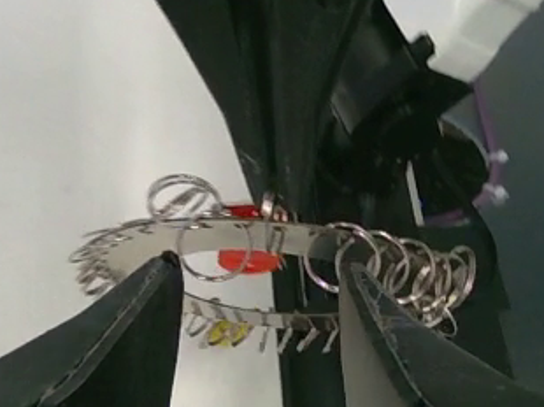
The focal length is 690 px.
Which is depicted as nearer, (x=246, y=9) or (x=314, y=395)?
(x=246, y=9)

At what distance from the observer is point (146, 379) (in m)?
0.115

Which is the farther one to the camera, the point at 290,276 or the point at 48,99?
the point at 48,99

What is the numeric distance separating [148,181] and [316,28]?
0.333 metres

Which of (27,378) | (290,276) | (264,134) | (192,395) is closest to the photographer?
(27,378)

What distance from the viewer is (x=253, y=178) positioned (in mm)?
191

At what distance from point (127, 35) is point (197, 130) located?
100mm

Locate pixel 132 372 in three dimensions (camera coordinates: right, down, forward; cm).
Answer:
(-2.1, 2.6, 10.5)

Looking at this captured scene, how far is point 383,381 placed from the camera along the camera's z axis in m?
0.085

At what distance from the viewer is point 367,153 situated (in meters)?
0.434

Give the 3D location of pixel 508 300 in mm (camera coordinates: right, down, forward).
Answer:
(160, 66, 466)

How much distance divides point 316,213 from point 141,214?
11.7 cm

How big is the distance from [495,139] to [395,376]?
483 mm

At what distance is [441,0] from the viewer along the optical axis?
1.129 feet

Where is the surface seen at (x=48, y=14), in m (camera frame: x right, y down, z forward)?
(-0.170, -0.143, 0.522)

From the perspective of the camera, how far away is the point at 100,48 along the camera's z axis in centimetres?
51.5

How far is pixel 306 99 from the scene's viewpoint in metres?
0.164

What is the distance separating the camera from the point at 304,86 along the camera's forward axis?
16.1 cm

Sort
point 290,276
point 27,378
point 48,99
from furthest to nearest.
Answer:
point 48,99, point 290,276, point 27,378

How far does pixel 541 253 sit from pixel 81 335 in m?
0.448

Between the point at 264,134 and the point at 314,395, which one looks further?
the point at 314,395

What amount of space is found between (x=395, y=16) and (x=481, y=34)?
0.045 m

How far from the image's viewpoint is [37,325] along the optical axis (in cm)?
40.8
